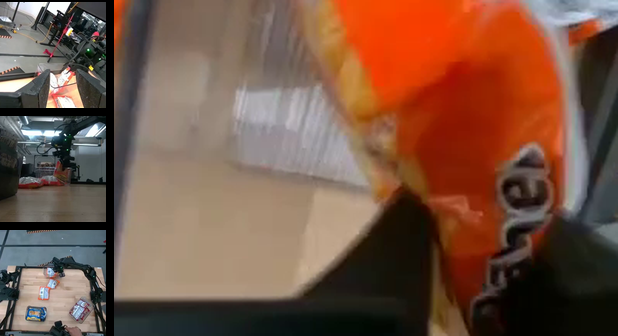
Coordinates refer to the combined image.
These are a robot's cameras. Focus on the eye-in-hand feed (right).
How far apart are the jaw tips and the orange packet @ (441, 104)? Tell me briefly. Around 1.6 in to the orange packet @ (441, 104).
